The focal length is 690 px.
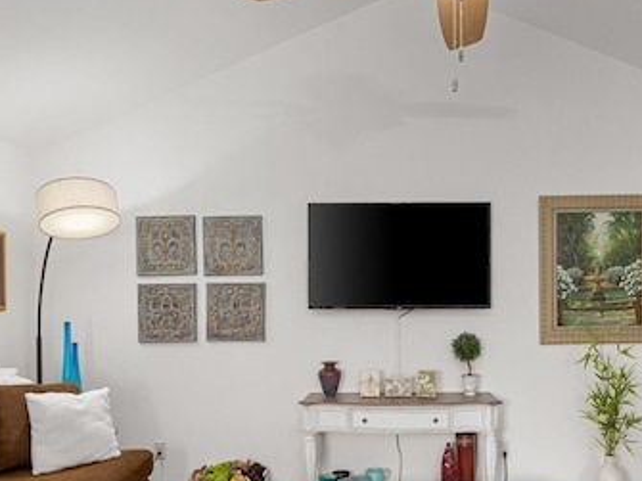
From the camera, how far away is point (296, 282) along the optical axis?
15.2 ft

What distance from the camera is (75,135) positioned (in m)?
4.89

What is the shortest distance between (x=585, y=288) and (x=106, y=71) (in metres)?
3.24

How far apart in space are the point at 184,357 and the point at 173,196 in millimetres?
1089

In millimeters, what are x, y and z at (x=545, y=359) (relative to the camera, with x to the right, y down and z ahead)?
(1486, 786, 4391)

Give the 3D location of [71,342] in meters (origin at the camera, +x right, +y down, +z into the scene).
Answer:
(-1.63, 0.68, 4.69)

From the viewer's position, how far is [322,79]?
15.5 ft

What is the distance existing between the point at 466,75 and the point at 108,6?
89.9 inches

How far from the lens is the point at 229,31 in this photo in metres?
4.28

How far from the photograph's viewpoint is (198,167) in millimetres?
4772

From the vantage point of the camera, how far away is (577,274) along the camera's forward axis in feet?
14.4

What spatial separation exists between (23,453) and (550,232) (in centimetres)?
334

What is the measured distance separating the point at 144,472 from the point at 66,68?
2.24 m

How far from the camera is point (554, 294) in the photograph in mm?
4401

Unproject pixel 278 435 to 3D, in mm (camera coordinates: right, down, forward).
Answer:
(-274, 1316, 4588)

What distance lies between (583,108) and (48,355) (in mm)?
3981

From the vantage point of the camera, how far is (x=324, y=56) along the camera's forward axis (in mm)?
4729

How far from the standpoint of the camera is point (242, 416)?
4623mm
